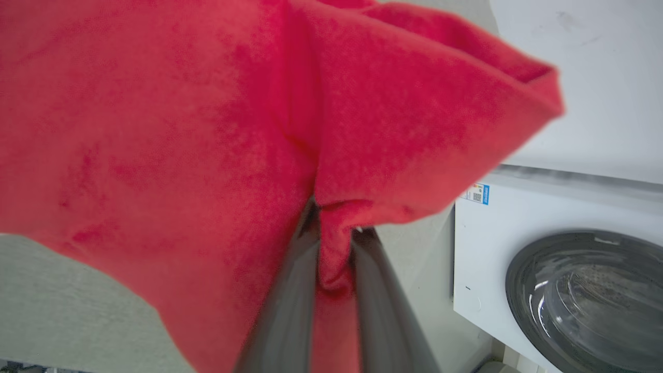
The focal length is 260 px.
What's the spatial distance between the white washing machine @ x=518, y=232 and pixel x=74, y=316? A rough figure will do. 97 cm
How far back from the lens is pixel x=90, y=277? A rough figure will do. 13 cm
In three-dimensional space, how far apart are pixel x=611, y=217 and pixel x=571, y=132? A rough figure will do. 22 cm
If I'm looking through this camera, how far away is the white washing machine @ x=518, y=232? A rough figure will do. 77 cm
